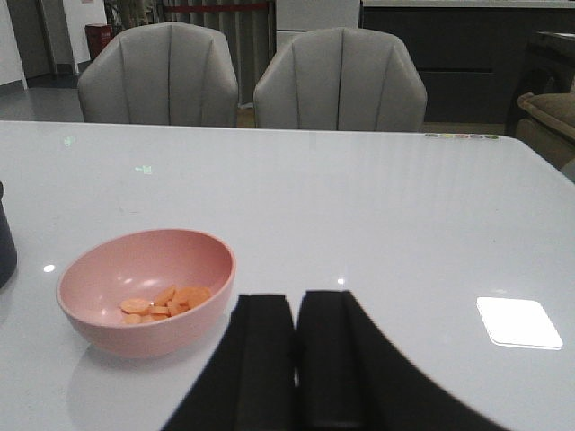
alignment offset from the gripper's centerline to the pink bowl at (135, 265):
14.1 cm left, 12.2 cm down
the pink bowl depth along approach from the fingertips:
25.9 cm
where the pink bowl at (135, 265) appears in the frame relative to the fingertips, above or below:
above
